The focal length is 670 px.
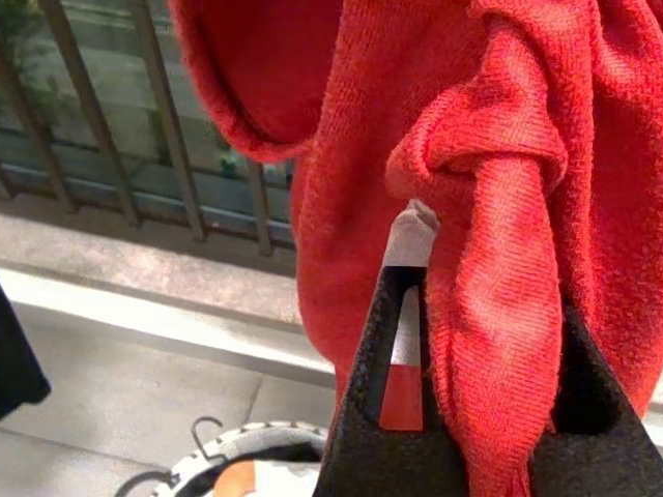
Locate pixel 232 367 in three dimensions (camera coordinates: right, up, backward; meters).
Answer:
(-0.203, -0.246, -1.425)

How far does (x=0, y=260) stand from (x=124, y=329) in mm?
265

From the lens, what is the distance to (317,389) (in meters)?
1.386

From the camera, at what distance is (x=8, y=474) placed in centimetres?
131.5

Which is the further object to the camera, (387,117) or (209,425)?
(209,425)

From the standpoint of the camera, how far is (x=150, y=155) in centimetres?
114.9

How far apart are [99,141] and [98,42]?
194 mm

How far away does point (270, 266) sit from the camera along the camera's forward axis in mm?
1236

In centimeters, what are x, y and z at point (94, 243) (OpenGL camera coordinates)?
(-43.6, 0.9, -130.0)

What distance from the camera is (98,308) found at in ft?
4.619

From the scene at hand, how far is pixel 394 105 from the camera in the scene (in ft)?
0.433

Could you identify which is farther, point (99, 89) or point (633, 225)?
point (99, 89)

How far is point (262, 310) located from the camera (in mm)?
1206

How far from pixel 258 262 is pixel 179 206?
170 mm

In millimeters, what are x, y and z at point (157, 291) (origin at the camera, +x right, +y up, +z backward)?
(-307, -77, -1239)

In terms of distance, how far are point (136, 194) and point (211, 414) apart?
1.503 ft

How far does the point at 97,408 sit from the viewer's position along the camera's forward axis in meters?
1.386

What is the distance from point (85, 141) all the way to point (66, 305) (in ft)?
1.352

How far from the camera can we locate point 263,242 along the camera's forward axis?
1.215 m

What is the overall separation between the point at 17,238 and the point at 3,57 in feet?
1.299

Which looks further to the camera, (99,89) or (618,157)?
(99,89)
